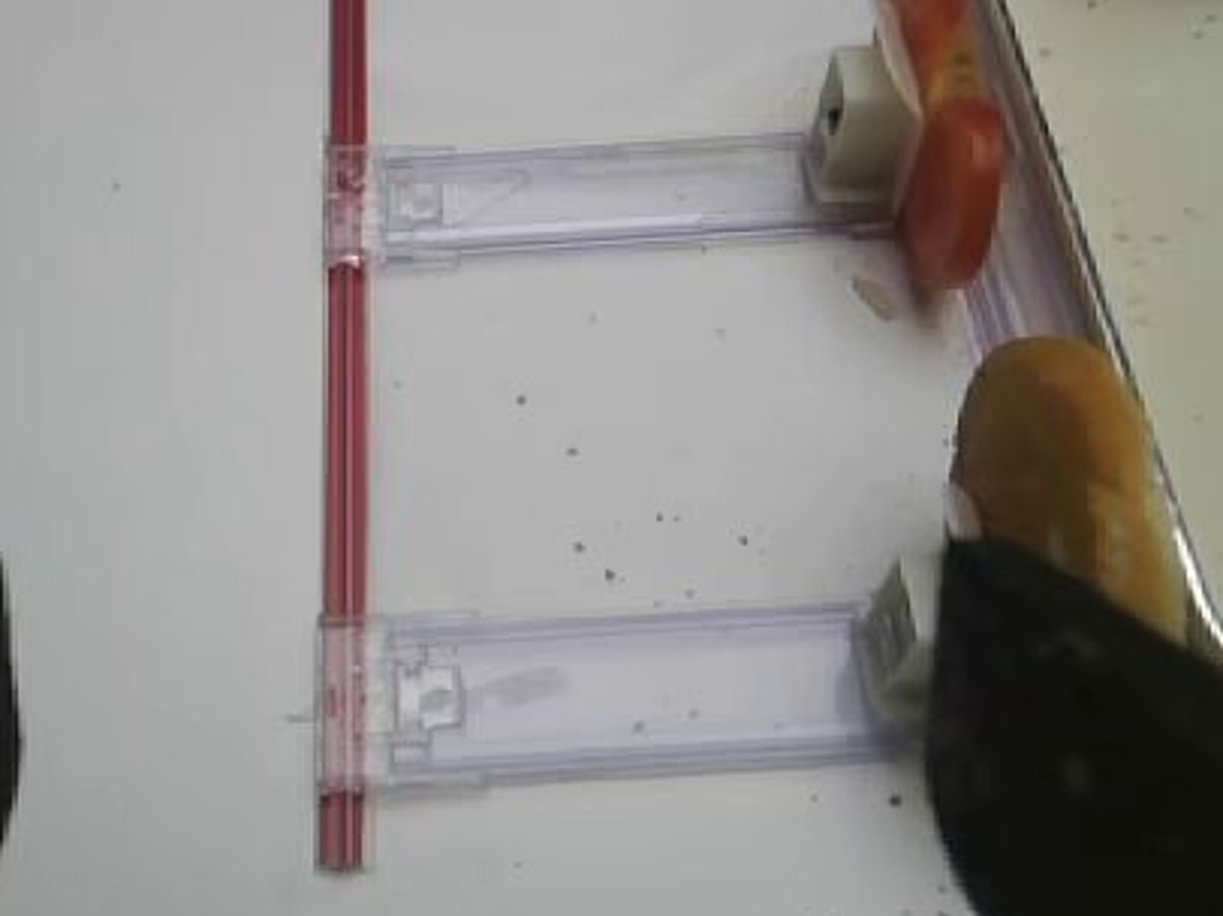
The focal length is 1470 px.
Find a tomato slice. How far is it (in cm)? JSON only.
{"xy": [953, 194], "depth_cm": 34.3}
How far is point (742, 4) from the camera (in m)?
0.445
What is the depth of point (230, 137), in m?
0.427
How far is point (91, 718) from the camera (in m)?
0.336
